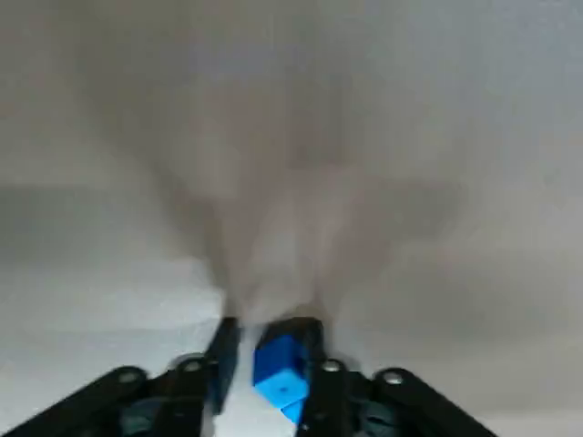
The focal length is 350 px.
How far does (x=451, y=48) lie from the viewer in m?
0.111

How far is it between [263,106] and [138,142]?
0.044 meters

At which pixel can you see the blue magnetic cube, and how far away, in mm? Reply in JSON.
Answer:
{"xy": [281, 369], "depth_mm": 134}

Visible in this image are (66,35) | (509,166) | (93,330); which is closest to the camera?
(66,35)

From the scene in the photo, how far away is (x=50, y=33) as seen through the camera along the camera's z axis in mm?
104

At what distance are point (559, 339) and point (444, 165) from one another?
0.360 feet

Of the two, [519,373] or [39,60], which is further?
[519,373]

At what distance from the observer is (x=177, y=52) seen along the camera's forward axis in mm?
108

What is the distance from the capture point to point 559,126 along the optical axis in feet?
0.401

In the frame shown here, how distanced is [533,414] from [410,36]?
0.653 feet

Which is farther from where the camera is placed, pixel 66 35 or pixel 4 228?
pixel 4 228

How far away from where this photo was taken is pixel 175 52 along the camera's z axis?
0.353 ft

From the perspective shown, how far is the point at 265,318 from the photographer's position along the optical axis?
15.1 centimetres

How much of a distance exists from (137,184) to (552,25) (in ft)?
0.475

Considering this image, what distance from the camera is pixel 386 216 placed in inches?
5.28

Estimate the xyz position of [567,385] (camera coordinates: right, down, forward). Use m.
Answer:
(0.138, 0.082, 0.177)

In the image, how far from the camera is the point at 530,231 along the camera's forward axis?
0.458 ft

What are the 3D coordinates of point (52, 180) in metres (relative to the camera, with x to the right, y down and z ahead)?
(-0.084, -0.015, 0.122)
